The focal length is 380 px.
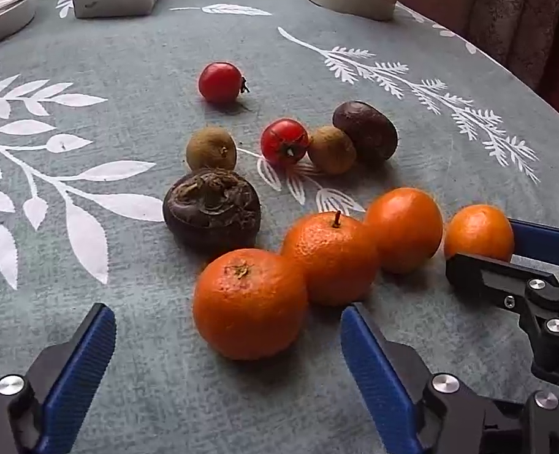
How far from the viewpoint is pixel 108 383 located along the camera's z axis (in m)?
0.116

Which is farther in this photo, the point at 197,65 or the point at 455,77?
the point at 455,77

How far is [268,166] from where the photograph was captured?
0.682 feet

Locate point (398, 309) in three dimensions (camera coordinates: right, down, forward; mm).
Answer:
(52, 35, 156)

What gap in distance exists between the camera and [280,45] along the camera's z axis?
0.310 metres

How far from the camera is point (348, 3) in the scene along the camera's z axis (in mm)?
410

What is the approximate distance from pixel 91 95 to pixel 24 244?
0.435 feet

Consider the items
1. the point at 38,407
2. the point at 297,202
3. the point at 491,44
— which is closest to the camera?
the point at 38,407

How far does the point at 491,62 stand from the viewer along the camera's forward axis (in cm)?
38.7

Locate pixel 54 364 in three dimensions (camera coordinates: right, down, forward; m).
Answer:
(-0.053, 0.034, 0.075)

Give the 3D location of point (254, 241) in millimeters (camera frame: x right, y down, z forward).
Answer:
(-11, 6, 172)

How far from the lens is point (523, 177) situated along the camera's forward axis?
24.3cm

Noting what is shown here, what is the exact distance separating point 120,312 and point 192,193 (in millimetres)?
58

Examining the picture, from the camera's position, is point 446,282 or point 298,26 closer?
point 446,282

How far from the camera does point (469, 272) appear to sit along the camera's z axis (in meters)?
0.153

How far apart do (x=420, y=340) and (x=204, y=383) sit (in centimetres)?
8.9

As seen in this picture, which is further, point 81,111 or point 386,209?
point 81,111

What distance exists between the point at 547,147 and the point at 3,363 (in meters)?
0.418

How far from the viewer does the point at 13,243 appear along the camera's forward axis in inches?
5.77

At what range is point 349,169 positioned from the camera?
21.6 centimetres

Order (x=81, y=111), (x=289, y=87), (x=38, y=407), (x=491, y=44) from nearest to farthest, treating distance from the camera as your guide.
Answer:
1. (x=38, y=407)
2. (x=81, y=111)
3. (x=289, y=87)
4. (x=491, y=44)

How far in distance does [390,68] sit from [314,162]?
0.596 feet

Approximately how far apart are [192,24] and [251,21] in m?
0.060
